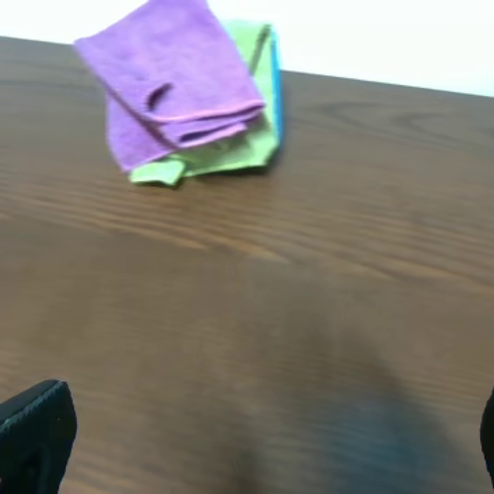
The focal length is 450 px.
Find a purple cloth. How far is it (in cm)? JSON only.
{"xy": [163, 59], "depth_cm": 35.8}
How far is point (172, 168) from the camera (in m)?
0.38
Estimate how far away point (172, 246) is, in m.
0.33
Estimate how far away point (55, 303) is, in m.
0.29
